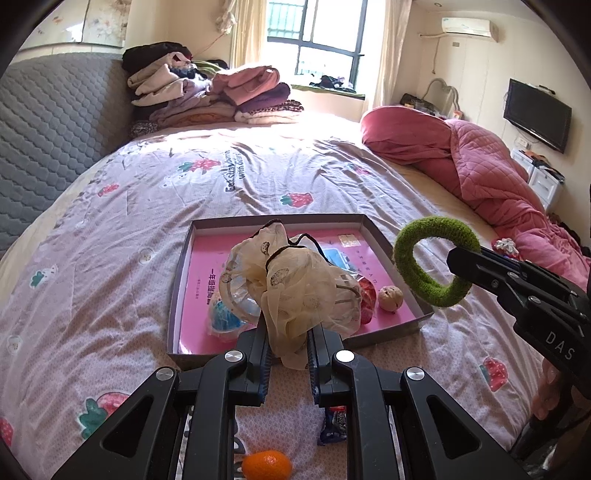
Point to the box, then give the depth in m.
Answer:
[177,306], 0.233 m

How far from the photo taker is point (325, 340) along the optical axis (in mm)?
90

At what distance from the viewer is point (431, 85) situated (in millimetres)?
2110

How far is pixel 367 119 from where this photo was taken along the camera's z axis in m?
0.808

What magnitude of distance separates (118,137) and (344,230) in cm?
116.5

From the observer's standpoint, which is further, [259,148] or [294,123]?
[294,123]

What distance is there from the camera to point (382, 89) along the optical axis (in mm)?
2130

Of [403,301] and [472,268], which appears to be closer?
[472,268]

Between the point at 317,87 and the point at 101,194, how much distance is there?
2841mm

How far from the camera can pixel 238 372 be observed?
74 millimetres

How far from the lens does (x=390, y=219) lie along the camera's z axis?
0.445 meters

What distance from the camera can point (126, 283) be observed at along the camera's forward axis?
0.255 meters

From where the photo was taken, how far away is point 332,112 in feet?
8.120

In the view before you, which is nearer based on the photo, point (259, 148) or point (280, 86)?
point (259, 148)

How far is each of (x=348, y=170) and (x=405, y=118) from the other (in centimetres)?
41.7

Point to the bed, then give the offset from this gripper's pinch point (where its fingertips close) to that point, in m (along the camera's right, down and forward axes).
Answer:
(110, 265), offset (-0.281, -0.016, 0.141)

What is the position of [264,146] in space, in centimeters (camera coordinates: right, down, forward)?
(-9.0, -35.3, 68.8)

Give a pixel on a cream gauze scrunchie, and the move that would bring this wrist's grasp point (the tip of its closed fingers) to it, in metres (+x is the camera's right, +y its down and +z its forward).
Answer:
[292, 291], offset (0.000, -0.019, -0.038)

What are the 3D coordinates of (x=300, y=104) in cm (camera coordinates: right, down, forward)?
(5.1, -86.9, 112.8)

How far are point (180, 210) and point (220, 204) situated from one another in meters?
0.080
